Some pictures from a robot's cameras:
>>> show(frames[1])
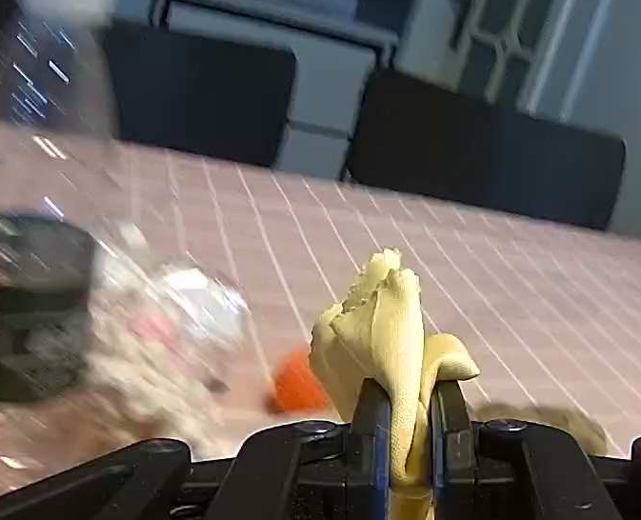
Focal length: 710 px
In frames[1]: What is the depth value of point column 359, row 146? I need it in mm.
909 millimetres
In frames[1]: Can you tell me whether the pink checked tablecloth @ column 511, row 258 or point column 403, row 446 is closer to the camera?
Point column 403, row 446
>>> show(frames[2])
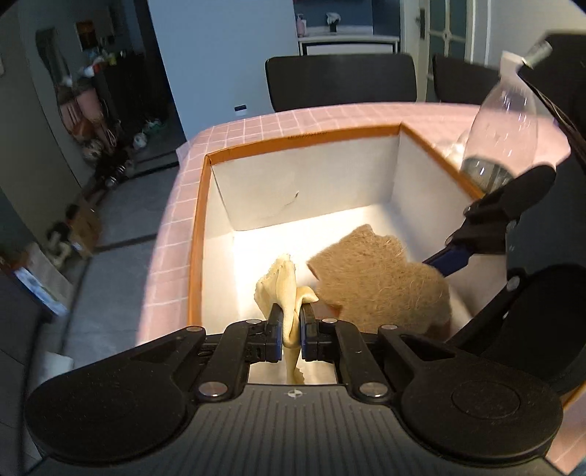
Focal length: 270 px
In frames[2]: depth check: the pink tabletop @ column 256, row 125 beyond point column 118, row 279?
No
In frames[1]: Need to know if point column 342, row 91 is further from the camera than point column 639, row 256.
Yes
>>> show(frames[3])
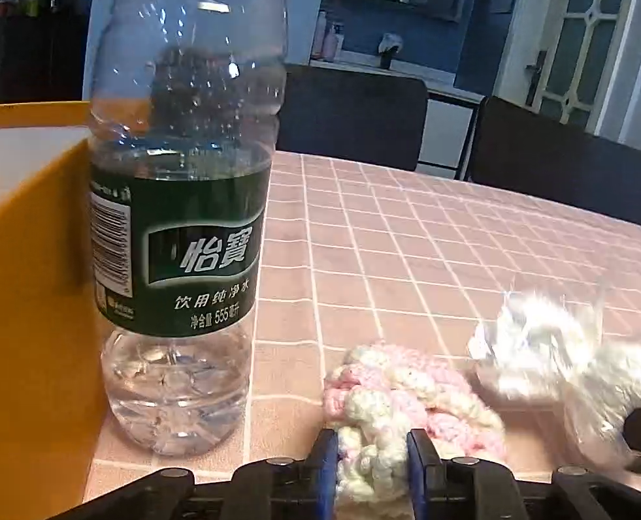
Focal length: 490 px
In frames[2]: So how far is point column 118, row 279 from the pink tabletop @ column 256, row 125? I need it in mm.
1228 millimetres
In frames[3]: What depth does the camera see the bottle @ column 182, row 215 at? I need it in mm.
143 millimetres
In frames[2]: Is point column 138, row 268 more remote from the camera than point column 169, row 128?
No
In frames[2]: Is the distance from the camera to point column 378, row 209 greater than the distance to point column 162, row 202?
No
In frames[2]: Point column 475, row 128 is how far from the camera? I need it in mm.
168 millimetres
